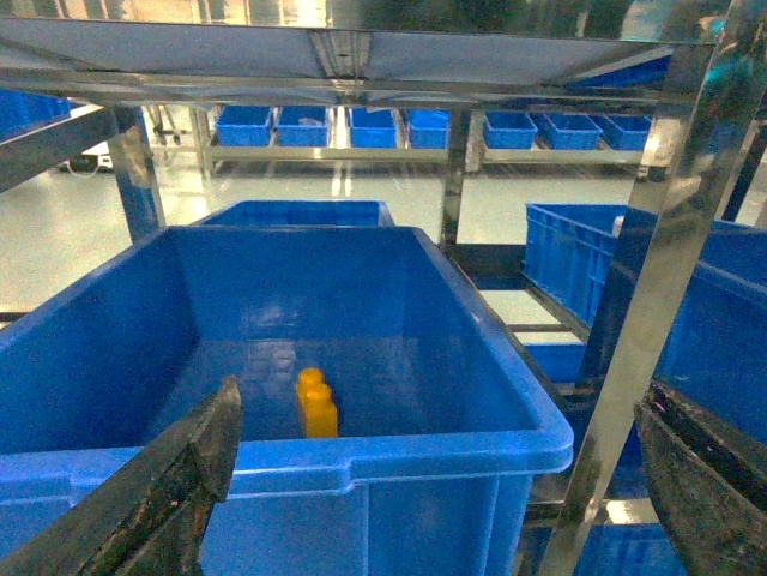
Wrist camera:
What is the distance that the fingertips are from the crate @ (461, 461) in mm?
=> 142 mm
